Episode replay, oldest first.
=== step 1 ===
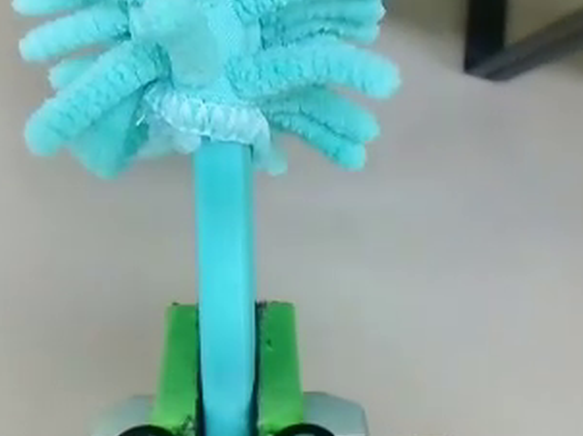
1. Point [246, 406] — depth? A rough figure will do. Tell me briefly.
Close to 12 centimetres.
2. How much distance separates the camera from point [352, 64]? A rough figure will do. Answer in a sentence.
I'd say 11 centimetres.
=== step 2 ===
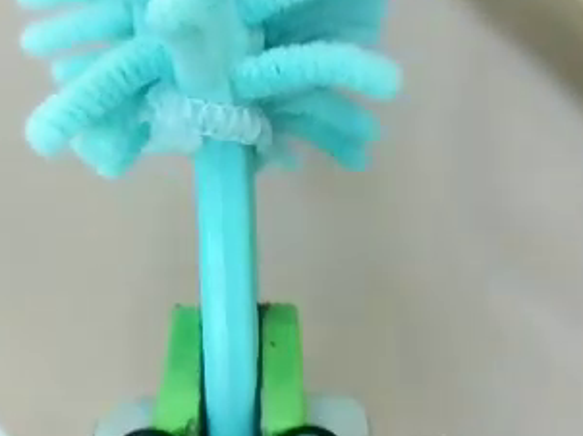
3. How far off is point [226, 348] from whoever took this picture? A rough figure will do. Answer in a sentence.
It's about 12 centimetres away.
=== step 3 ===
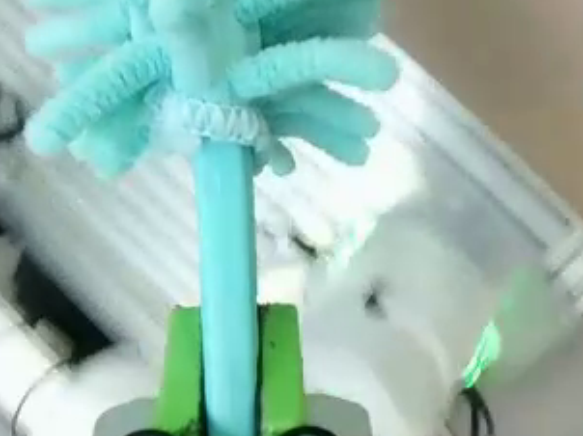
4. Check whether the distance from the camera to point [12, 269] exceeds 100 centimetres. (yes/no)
no
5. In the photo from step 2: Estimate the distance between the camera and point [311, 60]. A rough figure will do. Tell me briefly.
Looks like 10 centimetres.
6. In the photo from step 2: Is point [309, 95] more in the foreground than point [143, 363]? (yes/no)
yes
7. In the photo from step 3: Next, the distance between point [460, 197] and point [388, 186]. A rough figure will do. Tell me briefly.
Straight line: 6 centimetres.
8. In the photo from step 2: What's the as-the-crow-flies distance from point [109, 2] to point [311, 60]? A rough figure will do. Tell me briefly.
roughly 4 centimetres
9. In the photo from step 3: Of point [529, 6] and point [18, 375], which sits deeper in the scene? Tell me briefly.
Point [18, 375], by depth.
